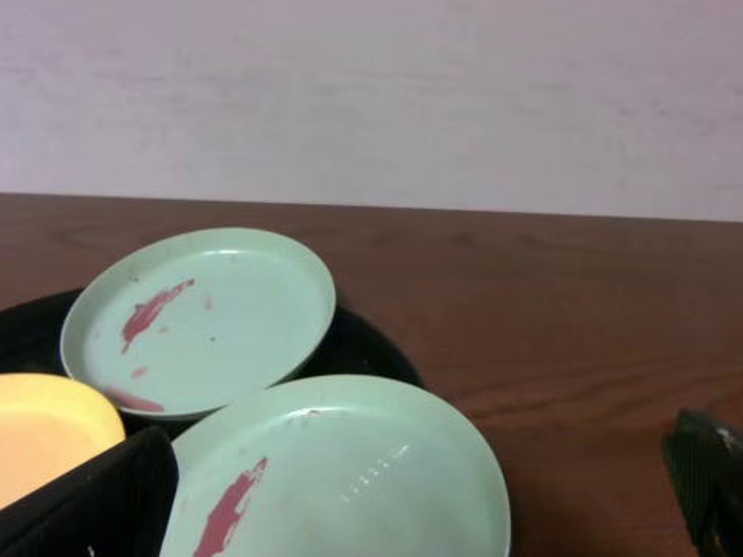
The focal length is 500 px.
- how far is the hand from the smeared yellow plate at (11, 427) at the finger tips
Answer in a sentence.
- The gap from the gripper tips to the smeared yellow plate at (11, 427) is around 30.1 cm.
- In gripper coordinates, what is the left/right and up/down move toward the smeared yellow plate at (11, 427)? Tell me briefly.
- Go 22.8 cm to the left and 12.7 cm down.
